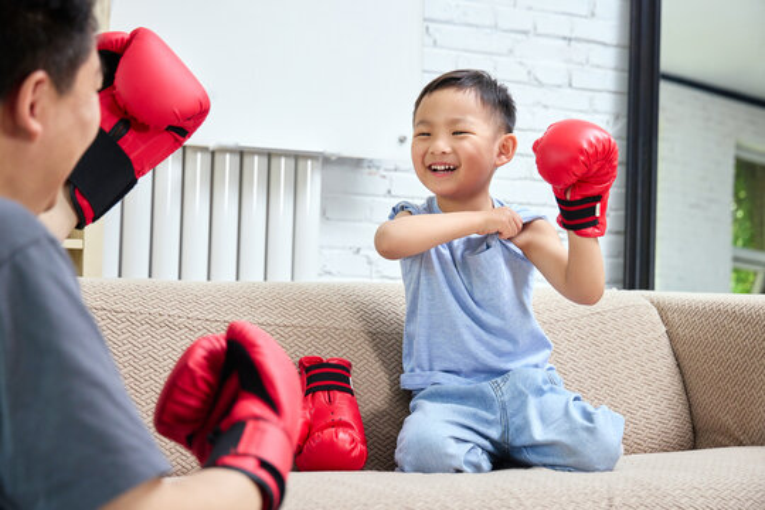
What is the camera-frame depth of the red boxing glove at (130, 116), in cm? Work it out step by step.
Edge pixels: (105, 31), (105, 214)
Actual span across the line of sight ≈ 24.5 cm
Span in the image = 214 − 31 = 183 px
Focal length ≈ 840 px
Depth = focal length × actual span ÷ span in the image = 840 × 24.5 ÷ 183 = 112.5 cm
